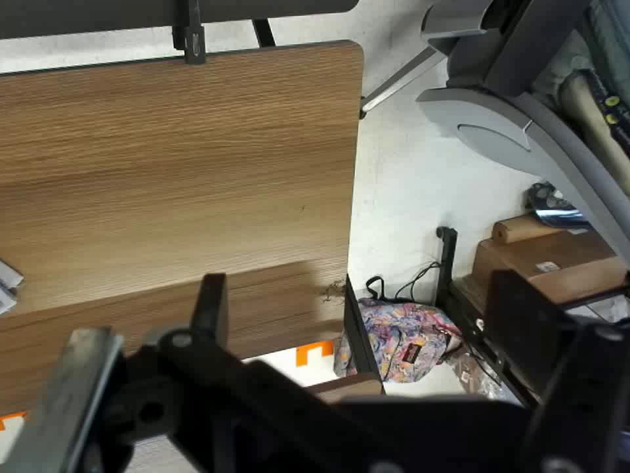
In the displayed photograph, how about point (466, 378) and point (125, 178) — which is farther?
point (466, 378)

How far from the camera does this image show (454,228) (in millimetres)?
1649

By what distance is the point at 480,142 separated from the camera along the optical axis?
0.880 m

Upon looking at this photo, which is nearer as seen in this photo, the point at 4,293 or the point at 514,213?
the point at 4,293

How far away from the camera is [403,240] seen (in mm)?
1599

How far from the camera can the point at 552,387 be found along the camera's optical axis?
9.3cm

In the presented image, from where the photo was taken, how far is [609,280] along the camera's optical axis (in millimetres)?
1712

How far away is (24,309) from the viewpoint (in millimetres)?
545

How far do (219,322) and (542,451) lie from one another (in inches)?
3.19

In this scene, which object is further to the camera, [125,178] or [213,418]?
[125,178]

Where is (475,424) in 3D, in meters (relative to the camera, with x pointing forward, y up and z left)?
(0.091, -0.035, -0.029)

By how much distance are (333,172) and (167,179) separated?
197 millimetres

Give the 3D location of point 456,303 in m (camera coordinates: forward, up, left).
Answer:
(1.745, -0.236, -0.498)

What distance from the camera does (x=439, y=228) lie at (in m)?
1.618

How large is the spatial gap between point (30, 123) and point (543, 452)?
502 mm

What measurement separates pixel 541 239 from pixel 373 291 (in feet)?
2.002

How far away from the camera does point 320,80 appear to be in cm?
51.9
